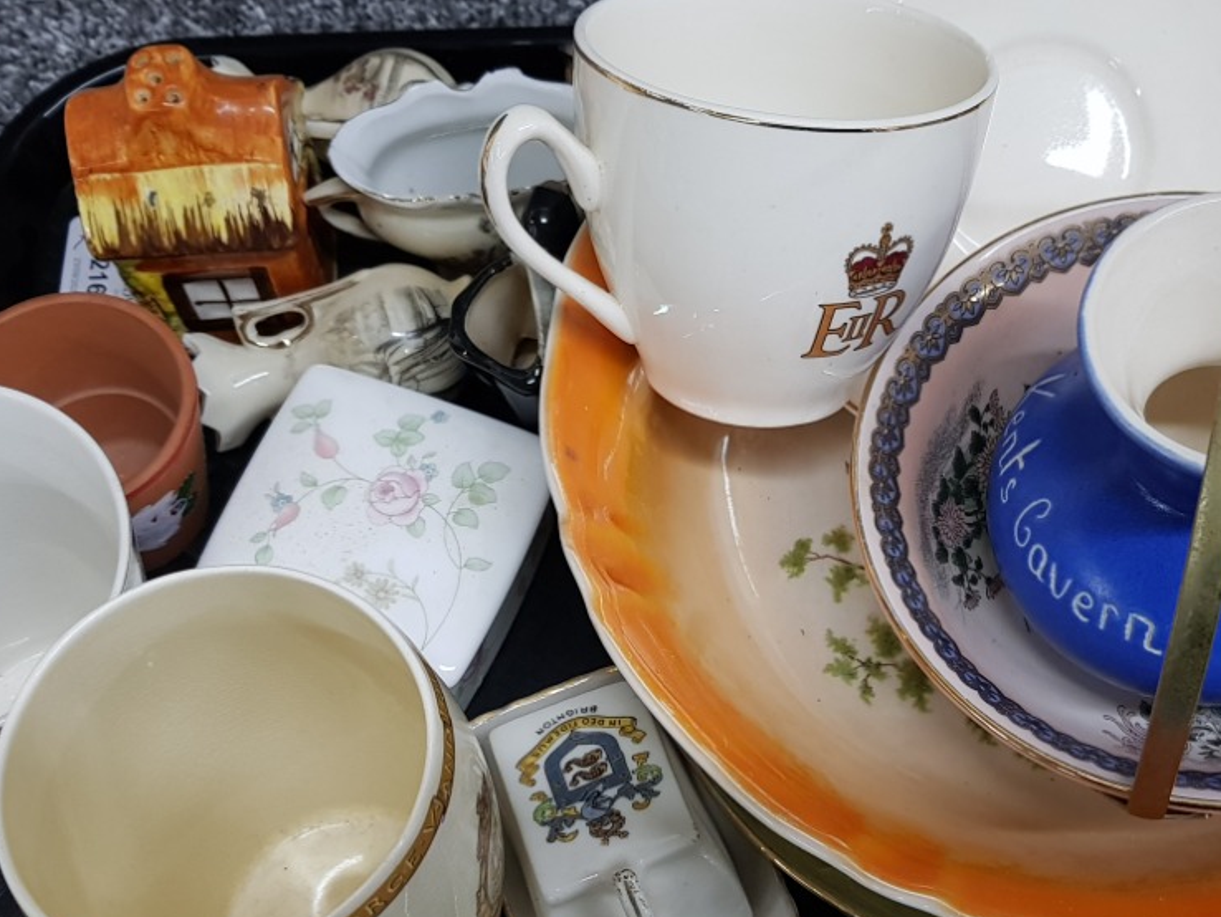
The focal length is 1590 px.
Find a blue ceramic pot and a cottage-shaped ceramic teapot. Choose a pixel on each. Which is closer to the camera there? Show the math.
Blue ceramic pot: at (1147, 482), depth: about 26.1 cm
Cottage-shaped ceramic teapot: at (194, 187), depth: about 34.9 cm
Compare the depths: 26.1 < 34.9
Closer to the camera: blue ceramic pot
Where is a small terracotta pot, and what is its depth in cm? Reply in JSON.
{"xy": [108, 401], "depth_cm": 37.0}
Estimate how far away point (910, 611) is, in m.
0.278
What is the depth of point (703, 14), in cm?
29.3
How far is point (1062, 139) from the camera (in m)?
0.359
